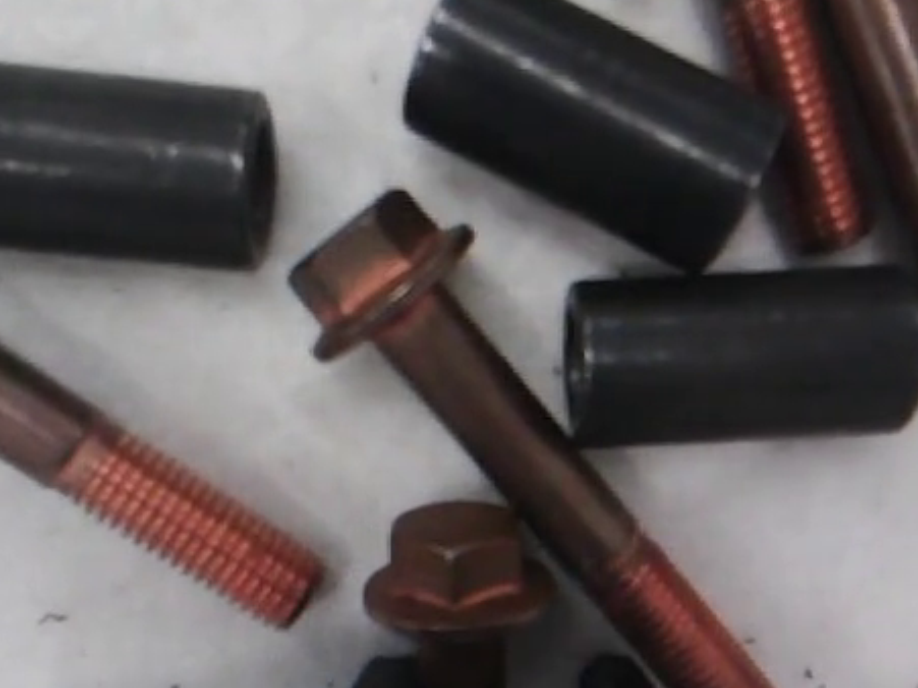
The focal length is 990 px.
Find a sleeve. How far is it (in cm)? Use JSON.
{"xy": [746, 355], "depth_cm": 10.7}
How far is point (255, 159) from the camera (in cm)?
9.7
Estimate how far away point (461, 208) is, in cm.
11.7
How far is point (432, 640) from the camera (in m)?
0.106
